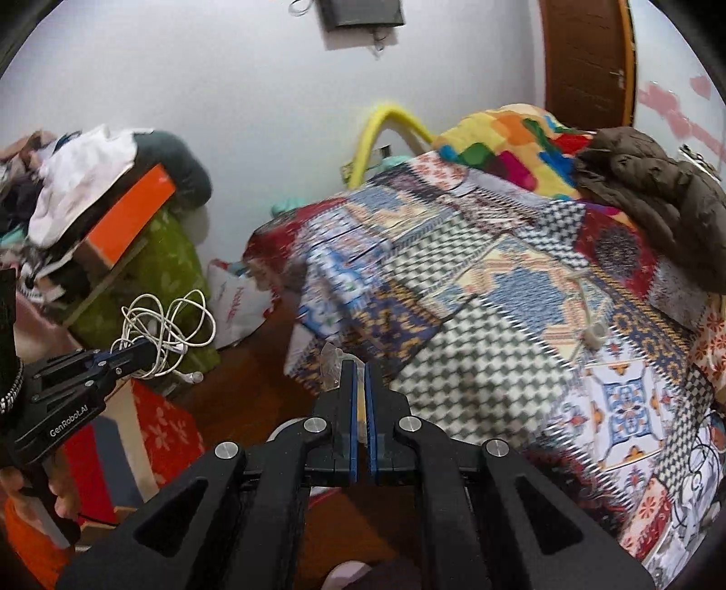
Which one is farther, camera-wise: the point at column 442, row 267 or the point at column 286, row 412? the point at column 286, row 412
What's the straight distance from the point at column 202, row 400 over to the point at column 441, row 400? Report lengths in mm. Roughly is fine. about 901 millimeters
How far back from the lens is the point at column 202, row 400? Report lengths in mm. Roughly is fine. about 883 millimeters
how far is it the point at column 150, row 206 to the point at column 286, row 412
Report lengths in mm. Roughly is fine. about 702 millimeters
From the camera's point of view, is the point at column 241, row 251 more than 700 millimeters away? yes
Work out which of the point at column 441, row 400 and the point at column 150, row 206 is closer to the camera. the point at column 441, row 400
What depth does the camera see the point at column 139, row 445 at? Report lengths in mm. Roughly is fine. about 449 millimeters
